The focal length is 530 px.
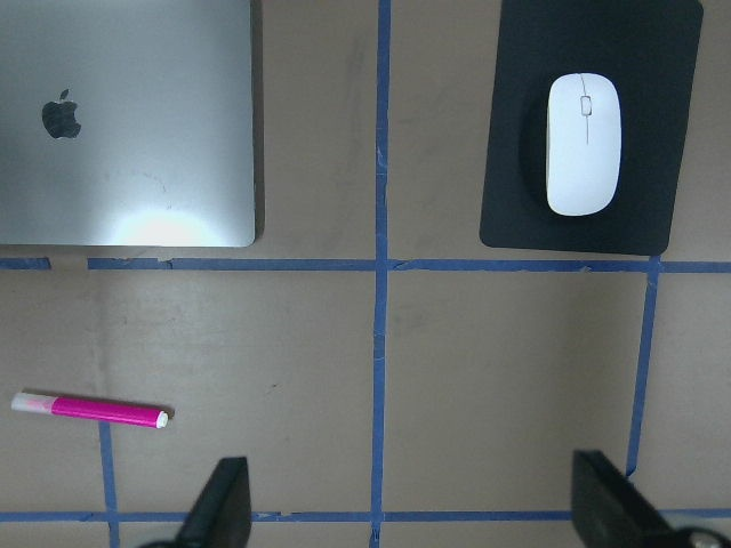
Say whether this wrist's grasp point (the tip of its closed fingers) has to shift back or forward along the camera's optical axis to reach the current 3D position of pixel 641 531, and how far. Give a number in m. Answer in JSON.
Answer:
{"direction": "back", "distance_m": 0.050}

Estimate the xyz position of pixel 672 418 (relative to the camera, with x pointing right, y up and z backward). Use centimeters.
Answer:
(27.8, -13.8, -48.8)

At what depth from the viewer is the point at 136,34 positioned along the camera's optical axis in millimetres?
414

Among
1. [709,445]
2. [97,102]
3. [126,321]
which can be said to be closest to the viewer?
[97,102]

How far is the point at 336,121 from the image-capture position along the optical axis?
433mm

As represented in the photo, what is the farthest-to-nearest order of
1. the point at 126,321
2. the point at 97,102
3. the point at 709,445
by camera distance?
the point at 709,445 → the point at 126,321 → the point at 97,102

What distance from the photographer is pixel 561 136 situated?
0.413m

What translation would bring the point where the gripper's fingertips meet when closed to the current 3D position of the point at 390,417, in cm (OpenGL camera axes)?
(0.5, -7.4, -32.2)

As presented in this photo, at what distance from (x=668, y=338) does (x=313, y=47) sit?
1.308 ft

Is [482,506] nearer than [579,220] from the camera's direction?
No

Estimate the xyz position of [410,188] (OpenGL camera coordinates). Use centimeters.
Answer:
(3.2, 6.9, -44.4)

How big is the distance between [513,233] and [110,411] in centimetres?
38.5

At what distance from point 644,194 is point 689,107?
0.079 m

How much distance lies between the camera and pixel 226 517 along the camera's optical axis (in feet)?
0.402

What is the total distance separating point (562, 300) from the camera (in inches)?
18.32

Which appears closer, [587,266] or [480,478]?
[587,266]

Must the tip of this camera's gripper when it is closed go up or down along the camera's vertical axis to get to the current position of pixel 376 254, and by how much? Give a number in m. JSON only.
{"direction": "up", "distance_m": 0.074}

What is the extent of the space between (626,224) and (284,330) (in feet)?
1.017

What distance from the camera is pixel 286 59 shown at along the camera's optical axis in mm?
424

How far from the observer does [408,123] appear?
43.5 centimetres

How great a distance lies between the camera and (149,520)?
494mm

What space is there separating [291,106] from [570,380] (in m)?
0.343

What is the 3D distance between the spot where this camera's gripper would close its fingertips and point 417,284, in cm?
30.5

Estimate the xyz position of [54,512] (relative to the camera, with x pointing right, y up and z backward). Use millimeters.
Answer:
(-298, -226, -490)

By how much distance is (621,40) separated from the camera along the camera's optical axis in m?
0.427

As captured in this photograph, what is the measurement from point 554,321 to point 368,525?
10.22 inches

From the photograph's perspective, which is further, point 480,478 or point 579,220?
point 480,478
